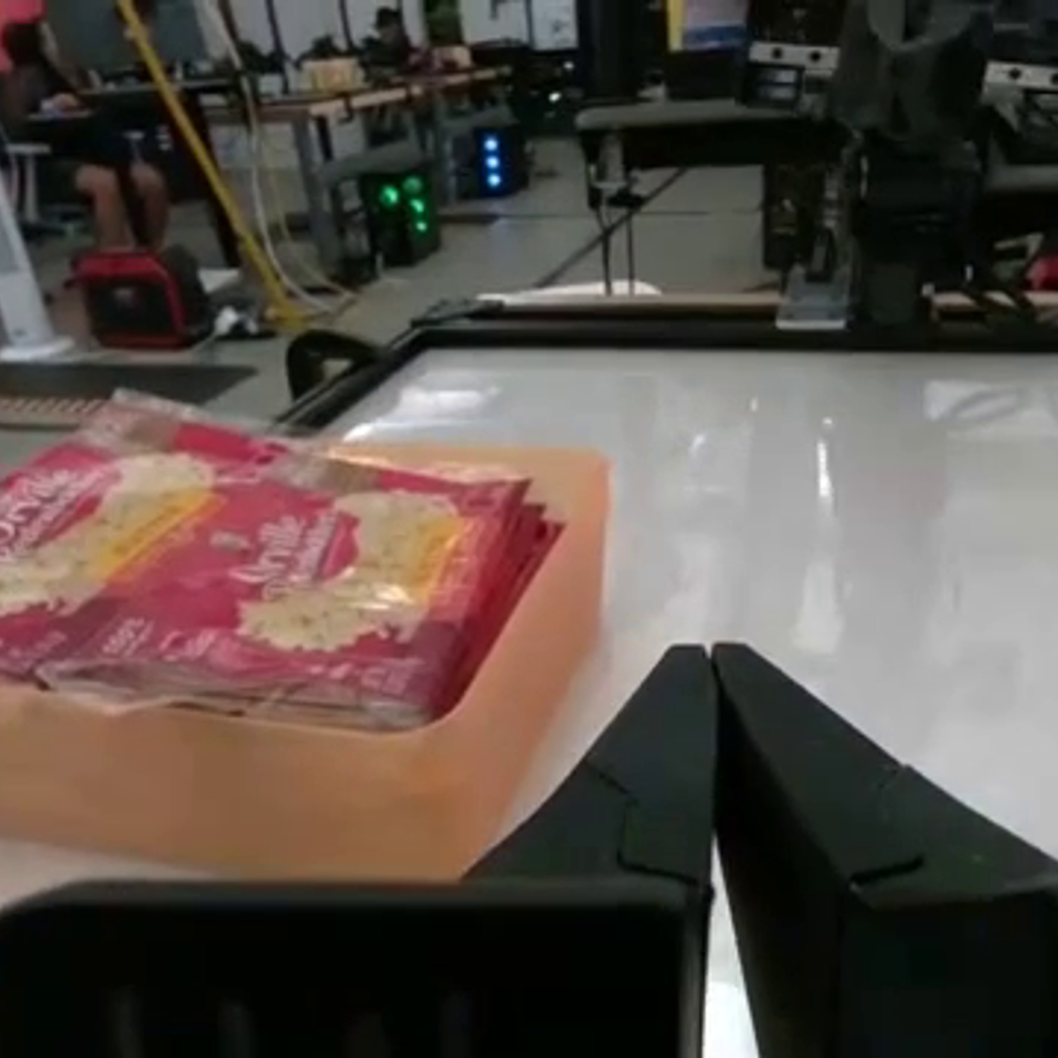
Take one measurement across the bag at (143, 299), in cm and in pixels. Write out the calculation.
Physical size ≈ 50.0 cm
Endpoints: (87, 301), (207, 297)
Size in the image = √((207 - 87)² + (301 - 297)²) = 120 px
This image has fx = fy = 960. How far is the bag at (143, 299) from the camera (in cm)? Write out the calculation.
Depth = focal length × physical size / size in the image = 960 × 50.0 / 120 = 400.0 cm
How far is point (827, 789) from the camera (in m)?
0.071
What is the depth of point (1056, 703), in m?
0.332
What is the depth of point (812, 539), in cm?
45.3
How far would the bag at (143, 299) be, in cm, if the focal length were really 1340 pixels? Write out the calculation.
Depth = focal length × physical size / size in the image = 1340 × 50.0 / 120 = 558.3 cm
